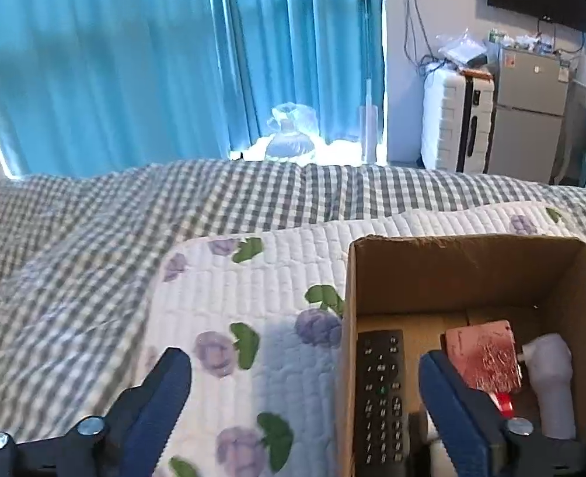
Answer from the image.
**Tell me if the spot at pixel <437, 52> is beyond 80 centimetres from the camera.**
Yes.

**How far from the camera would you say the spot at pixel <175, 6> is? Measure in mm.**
Around 1318 millimetres.

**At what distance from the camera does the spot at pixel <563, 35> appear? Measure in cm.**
It's roughly 135.2 centimetres from the lens.

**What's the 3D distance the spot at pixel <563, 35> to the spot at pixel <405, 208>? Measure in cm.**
199.4 centimetres

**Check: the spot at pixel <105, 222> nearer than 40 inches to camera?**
Yes.

